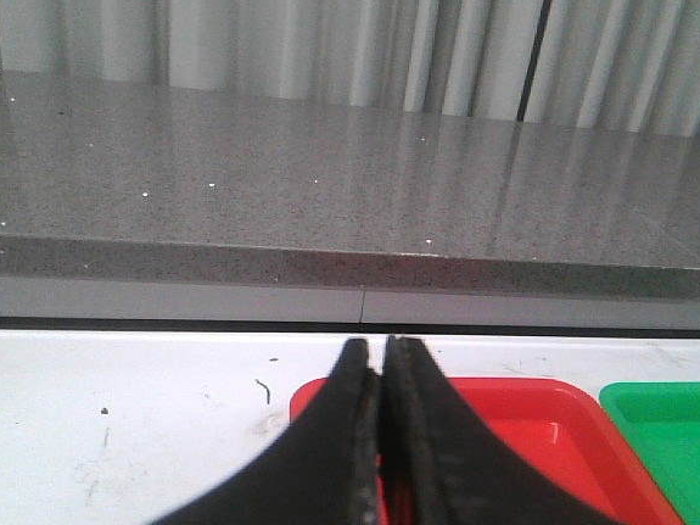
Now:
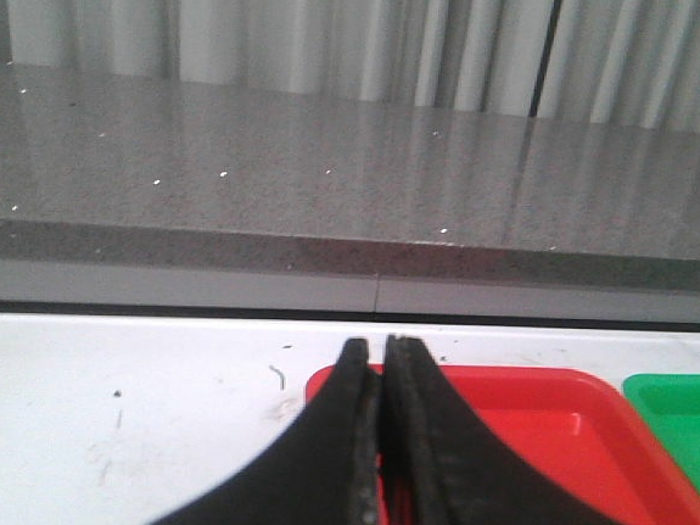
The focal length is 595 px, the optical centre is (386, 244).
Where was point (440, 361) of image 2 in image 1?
hidden
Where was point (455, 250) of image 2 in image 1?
[440, 261]
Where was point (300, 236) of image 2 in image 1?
[285, 250]
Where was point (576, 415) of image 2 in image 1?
[554, 425]
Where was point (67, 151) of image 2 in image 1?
[56, 163]
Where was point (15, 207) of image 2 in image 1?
[3, 222]
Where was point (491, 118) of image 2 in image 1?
[478, 123]
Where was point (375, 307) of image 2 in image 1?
[361, 318]
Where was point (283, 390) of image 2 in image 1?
[268, 404]
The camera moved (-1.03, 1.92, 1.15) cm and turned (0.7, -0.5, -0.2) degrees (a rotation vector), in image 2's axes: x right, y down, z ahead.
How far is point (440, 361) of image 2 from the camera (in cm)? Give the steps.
Same point in image 1: hidden, so can't triangulate
Depth by eye: about 57.2 cm
